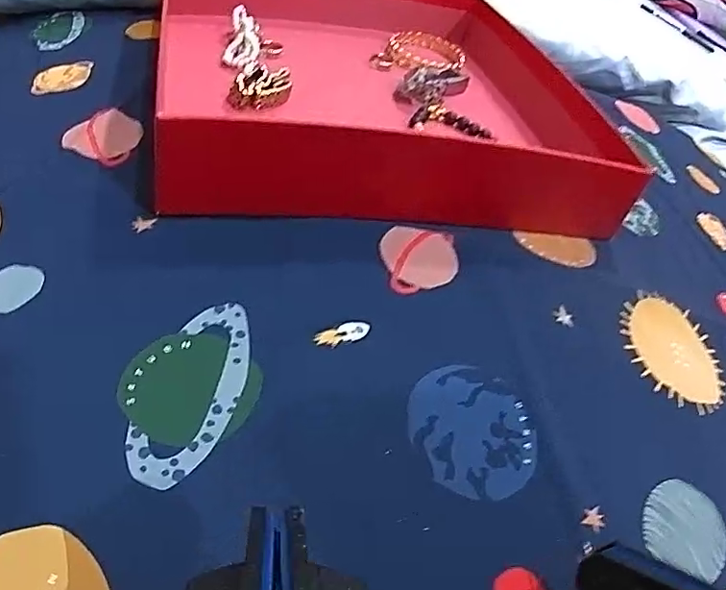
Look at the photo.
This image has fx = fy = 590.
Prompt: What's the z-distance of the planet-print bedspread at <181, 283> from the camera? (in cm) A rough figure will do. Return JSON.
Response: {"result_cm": 21}

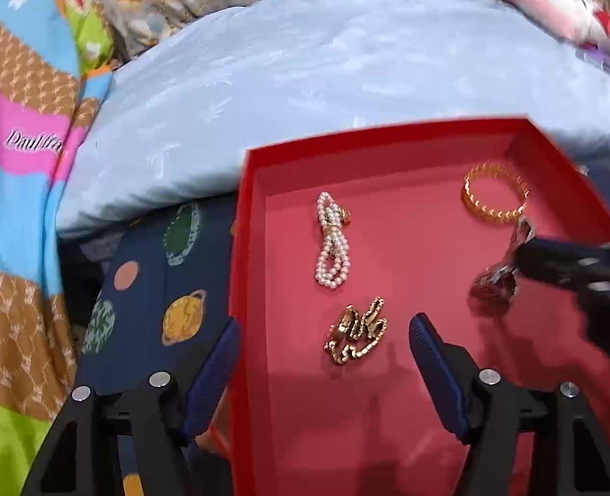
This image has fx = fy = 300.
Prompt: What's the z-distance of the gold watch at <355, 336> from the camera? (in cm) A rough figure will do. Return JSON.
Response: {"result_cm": 15}

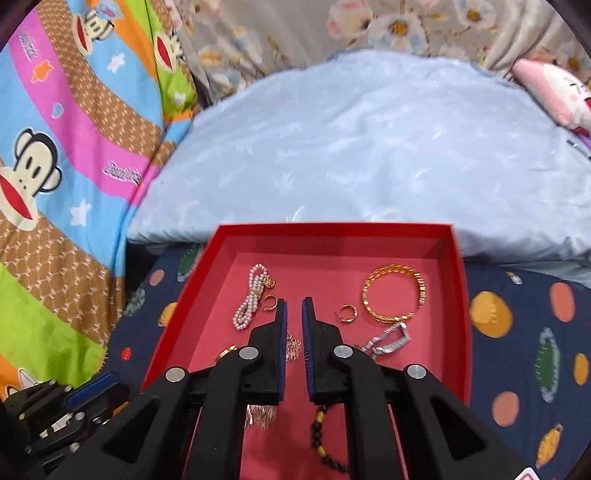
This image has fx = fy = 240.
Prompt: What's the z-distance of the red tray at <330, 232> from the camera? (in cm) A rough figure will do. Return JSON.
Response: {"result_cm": 22}

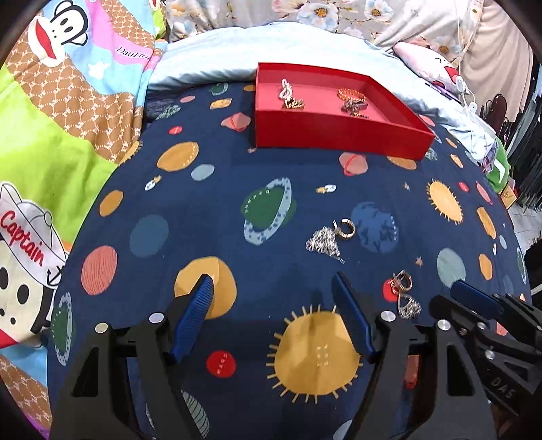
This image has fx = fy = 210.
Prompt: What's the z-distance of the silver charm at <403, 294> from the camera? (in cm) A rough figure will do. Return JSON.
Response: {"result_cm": 14}

